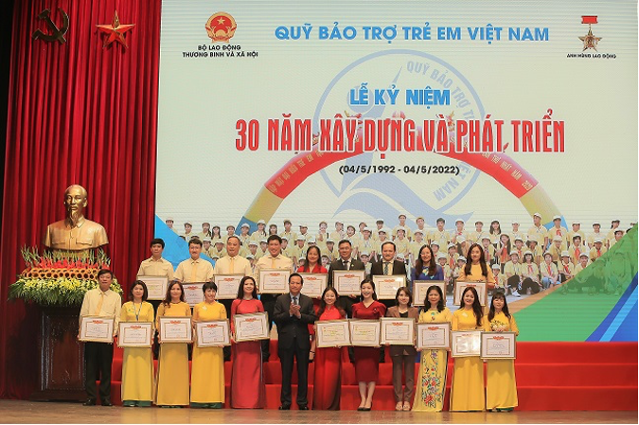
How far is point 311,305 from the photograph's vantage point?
902cm

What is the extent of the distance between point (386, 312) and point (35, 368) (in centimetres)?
452

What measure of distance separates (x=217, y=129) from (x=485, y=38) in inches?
141

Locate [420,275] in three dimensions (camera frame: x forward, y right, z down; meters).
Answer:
(9.82, 1.12, 0.70)

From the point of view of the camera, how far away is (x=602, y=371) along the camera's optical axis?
9.45 meters

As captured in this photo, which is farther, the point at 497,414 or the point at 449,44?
the point at 449,44

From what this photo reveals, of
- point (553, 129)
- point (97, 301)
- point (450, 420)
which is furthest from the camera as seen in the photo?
point (553, 129)

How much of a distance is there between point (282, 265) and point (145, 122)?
110 inches

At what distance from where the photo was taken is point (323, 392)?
895 centimetres

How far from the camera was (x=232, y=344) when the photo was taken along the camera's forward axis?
30.2 feet

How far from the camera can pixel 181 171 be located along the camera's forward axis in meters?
11.1

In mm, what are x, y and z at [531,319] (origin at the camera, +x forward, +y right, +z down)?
(10758, 2576, 1299)

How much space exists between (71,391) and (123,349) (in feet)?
2.25

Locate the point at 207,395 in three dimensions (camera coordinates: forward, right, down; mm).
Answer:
(9000, -1135, 1857)

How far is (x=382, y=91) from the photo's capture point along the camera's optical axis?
36.6 ft

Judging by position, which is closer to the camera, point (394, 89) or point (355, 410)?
point (355, 410)

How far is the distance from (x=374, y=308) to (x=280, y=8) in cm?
443

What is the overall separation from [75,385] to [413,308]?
3679 millimetres

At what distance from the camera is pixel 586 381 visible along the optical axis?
30.9 ft

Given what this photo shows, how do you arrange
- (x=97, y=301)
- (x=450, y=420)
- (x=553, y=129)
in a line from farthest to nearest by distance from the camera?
(x=553, y=129) → (x=97, y=301) → (x=450, y=420)

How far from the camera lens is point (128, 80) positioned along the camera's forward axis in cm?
1125

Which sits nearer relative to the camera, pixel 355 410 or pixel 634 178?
pixel 355 410

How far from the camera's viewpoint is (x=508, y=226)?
10906 millimetres
